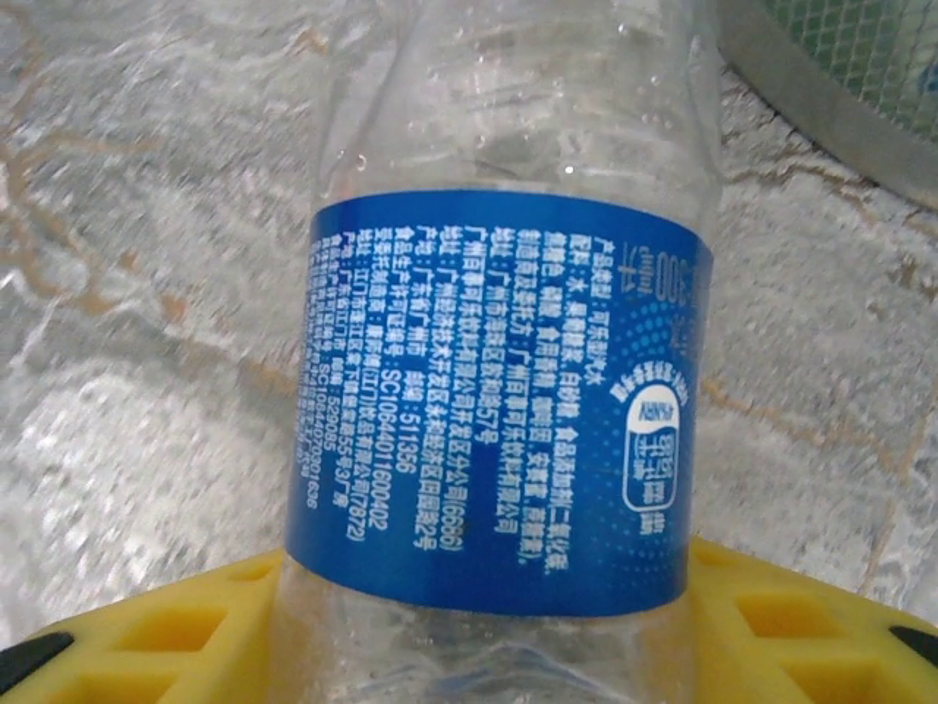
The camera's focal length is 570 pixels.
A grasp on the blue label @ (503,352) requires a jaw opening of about 4.9 centimetres.
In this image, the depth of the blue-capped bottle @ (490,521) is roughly 6.0 centimetres.
